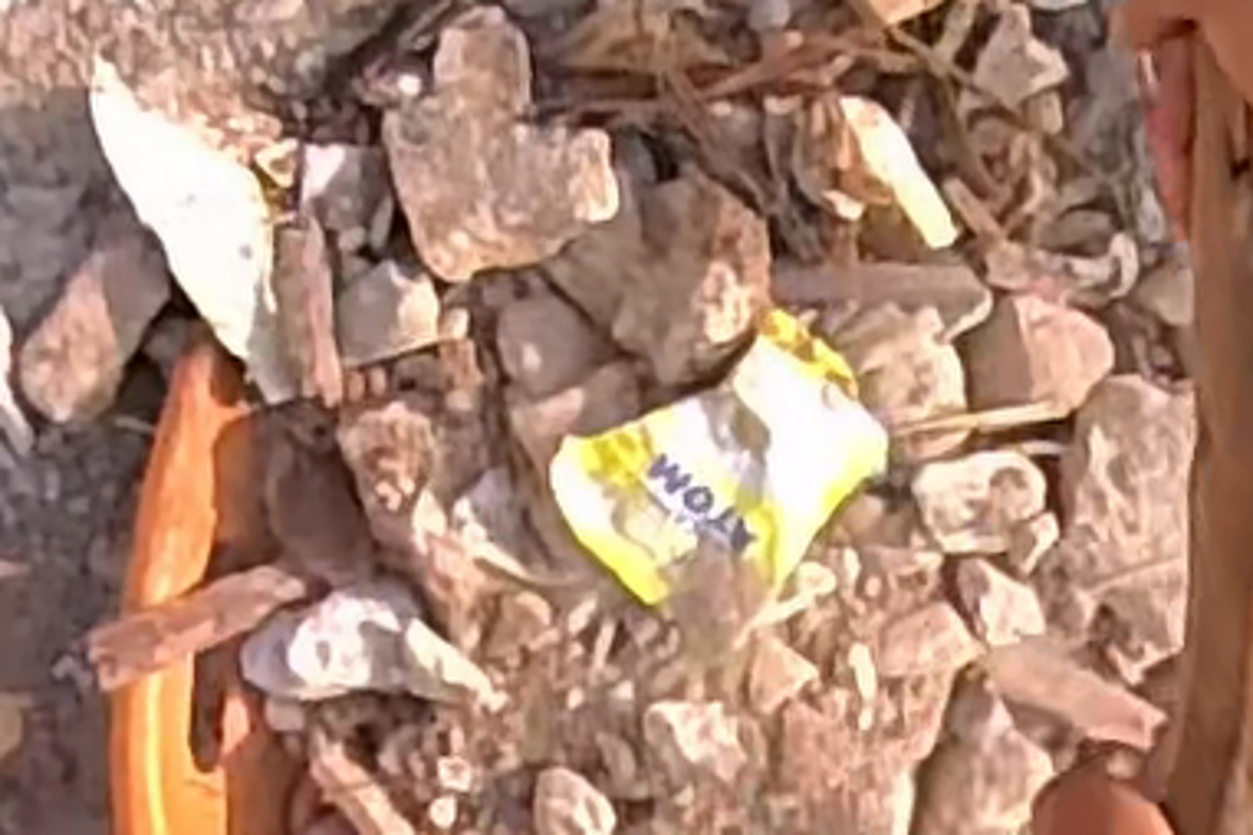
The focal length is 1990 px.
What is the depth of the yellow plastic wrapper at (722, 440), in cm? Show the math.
Opposite edges: (576, 542), (852, 371)
Actual size ~ 12.0 cm
Size in pixels = sqrt((852 - 576)**2 + (542 - 371)**2) = 325 px
Depth = focal length * actual size / size in pixels = 1990 * 12.0 / 325 = 73.5 cm
